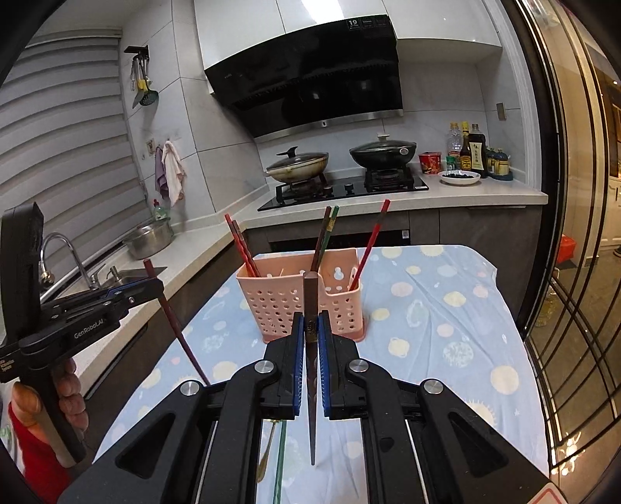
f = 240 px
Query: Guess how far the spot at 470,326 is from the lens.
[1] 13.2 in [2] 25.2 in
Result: 1
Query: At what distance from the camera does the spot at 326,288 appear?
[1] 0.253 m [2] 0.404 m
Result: 2
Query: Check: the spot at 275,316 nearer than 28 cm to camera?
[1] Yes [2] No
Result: 2
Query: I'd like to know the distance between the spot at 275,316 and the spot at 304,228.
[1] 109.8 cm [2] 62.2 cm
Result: 2
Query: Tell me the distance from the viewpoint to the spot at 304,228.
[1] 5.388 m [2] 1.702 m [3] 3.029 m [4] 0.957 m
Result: 4
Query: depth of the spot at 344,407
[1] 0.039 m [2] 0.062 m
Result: 2
